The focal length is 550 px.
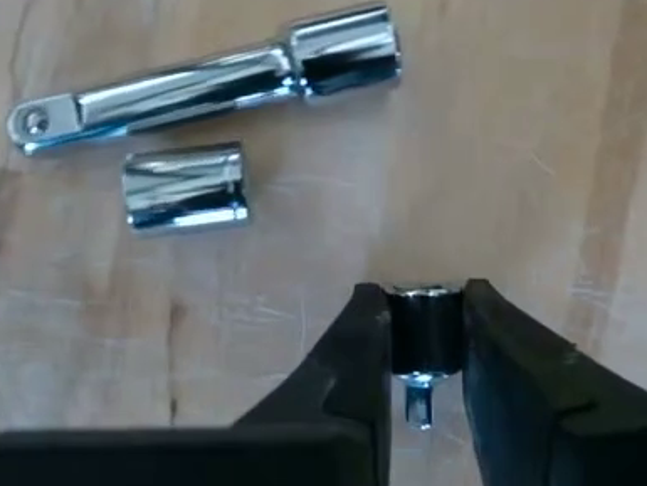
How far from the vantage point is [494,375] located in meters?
0.078

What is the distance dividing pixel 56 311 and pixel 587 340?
10.5cm

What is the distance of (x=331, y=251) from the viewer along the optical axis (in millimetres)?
107

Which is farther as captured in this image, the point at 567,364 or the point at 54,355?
the point at 54,355

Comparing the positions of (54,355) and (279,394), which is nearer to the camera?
(279,394)

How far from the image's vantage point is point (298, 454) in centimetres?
3.6

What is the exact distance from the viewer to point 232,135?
0.105 meters

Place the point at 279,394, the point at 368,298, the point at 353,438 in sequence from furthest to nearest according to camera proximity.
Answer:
the point at 368,298, the point at 279,394, the point at 353,438

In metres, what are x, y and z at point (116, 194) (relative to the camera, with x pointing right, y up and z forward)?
(-0.038, 0.009, 0.104)

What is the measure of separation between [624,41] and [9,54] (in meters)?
0.123

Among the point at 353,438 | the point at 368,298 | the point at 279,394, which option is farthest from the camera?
the point at 368,298

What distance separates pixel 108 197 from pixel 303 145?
0.123 feet

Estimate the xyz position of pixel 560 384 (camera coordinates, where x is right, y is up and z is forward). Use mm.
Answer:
(30, -18, 66)

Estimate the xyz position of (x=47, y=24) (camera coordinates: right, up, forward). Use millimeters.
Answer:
(-51, 40, 102)

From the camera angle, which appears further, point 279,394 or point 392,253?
point 392,253

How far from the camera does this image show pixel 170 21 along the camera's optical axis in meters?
0.104

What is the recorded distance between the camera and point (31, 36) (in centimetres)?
10.2

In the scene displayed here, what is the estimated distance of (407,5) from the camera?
0.352 feet

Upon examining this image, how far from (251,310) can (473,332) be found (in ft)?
0.139

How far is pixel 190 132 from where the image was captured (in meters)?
0.105

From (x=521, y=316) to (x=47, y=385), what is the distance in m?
0.086

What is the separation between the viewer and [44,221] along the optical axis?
10.3cm
